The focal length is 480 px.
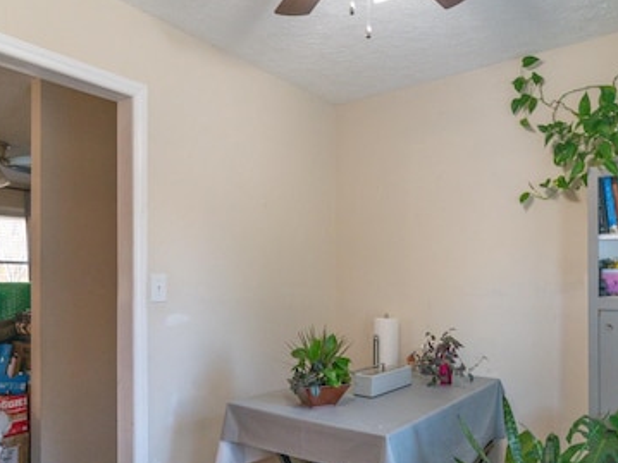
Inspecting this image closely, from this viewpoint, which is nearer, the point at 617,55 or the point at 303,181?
the point at 617,55

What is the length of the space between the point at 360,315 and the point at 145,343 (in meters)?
1.40

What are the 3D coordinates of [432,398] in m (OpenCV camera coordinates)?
(0.53, 0.71, 1.97)

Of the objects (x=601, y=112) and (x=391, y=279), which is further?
(x=391, y=279)

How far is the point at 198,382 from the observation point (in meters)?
2.30

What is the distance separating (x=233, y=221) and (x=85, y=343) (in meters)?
1.30

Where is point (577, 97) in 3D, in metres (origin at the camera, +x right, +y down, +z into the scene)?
(1.29, -0.64, 2.33)

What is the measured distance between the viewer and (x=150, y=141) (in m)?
2.19

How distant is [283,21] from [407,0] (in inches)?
21.5

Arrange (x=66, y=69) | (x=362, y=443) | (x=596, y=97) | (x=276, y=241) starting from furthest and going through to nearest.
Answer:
1. (x=276, y=241)
2. (x=596, y=97)
3. (x=66, y=69)
4. (x=362, y=443)

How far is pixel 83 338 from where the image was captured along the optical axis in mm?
2981

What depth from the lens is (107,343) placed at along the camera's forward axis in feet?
10.2

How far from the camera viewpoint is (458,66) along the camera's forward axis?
2.61 m

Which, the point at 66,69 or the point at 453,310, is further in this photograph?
the point at 453,310

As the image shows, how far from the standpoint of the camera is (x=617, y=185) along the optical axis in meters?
2.01

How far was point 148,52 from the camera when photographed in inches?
87.2

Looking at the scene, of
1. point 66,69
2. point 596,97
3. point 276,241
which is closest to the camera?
point 66,69

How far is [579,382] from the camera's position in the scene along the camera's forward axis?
85.7 inches

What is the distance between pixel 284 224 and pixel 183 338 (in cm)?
92

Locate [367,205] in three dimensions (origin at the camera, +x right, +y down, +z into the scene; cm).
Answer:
(38, -15, 307)

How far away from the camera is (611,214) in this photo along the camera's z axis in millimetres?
1991

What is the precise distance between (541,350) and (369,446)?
1247 millimetres

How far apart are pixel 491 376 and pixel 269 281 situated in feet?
4.27
